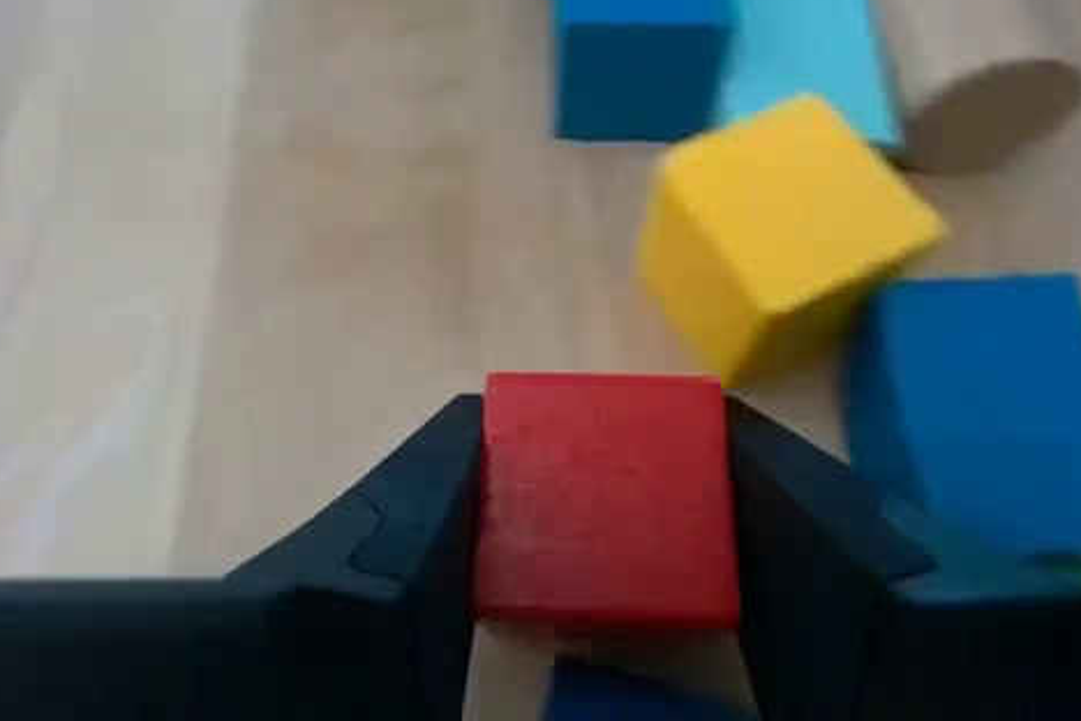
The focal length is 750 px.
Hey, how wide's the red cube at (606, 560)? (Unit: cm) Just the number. 2.8
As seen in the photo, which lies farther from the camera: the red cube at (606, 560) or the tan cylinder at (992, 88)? tan cylinder
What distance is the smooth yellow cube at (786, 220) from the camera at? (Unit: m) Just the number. 0.104
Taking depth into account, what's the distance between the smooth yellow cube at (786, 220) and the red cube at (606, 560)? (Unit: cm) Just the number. 5.3
